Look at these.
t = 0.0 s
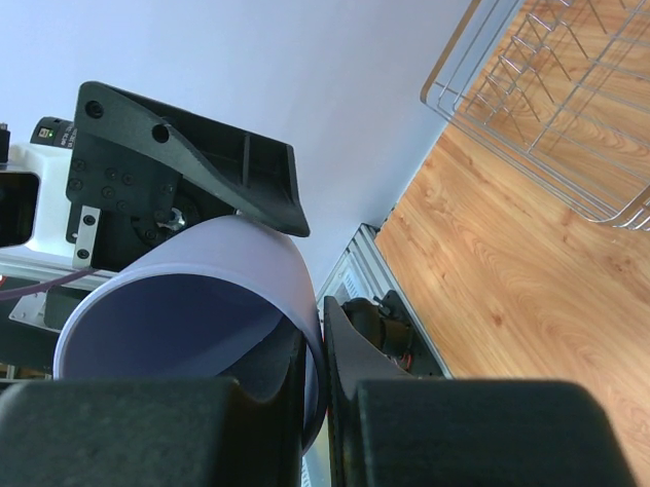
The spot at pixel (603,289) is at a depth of 45.0 cm.
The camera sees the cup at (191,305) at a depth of 17.6 cm.
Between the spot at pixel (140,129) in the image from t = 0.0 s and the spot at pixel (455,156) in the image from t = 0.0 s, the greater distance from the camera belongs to the spot at pixel (455,156) in the image from t = 0.0 s.
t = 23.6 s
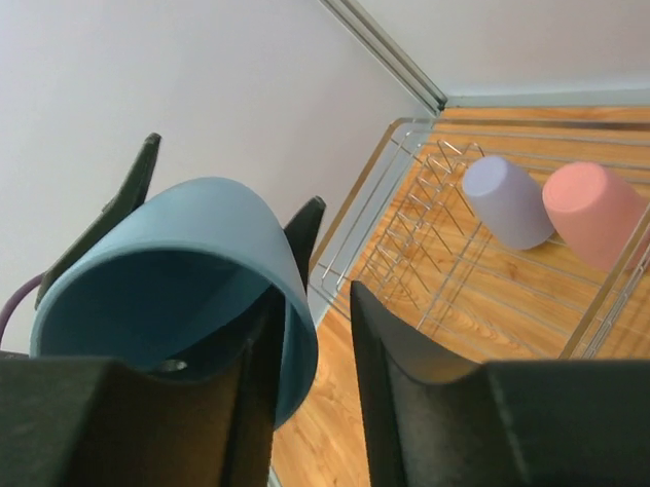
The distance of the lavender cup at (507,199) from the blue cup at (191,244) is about 39.0 cm.
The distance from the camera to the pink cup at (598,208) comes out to 32.6 cm.
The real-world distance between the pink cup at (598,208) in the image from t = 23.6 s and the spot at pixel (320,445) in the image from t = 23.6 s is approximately 50.1 cm.
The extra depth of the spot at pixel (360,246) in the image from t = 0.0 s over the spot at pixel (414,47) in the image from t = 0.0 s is 19.3 cm.
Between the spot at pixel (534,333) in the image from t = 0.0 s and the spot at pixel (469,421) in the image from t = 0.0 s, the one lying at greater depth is the spot at pixel (534,333) in the image from t = 0.0 s.
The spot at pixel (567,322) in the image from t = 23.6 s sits 42.5 cm from the camera.
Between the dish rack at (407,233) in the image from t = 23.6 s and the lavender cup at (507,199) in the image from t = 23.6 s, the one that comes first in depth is the lavender cup.
